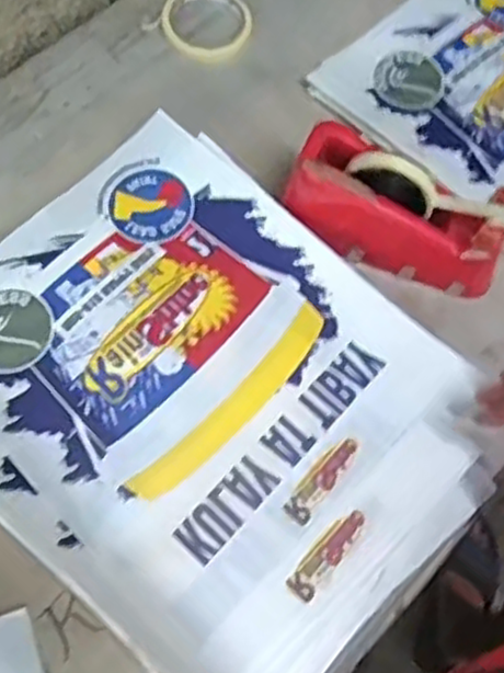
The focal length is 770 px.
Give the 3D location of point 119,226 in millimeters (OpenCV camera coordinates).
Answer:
(-120, -100, 695)

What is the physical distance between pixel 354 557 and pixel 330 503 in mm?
43

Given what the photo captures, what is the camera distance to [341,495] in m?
0.616

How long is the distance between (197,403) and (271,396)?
61 mm

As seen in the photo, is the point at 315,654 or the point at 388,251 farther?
the point at 388,251

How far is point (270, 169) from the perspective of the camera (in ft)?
2.532

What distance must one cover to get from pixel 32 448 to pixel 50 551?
8.1 cm

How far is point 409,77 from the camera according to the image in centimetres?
82.4

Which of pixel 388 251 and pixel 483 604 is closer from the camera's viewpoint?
pixel 388 251

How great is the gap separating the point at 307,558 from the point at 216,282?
0.241 metres

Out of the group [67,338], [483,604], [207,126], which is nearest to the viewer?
[67,338]

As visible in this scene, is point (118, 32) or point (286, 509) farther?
point (118, 32)

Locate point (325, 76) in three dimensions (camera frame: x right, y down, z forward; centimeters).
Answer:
(7.9, -27.8, 81.3)

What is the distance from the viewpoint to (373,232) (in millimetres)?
693

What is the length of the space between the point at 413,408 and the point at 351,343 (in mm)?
74

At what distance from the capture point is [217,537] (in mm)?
597

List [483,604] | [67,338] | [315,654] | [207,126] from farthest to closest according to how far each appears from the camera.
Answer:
[483,604]
[207,126]
[67,338]
[315,654]

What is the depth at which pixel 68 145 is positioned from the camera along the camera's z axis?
2.474ft

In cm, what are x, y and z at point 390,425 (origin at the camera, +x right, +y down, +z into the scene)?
(11.2, 7.2, 64.1)

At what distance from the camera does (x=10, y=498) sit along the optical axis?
587mm

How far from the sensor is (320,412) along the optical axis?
63.7 centimetres

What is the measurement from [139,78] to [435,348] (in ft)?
1.357

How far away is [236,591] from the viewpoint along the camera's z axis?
582 millimetres
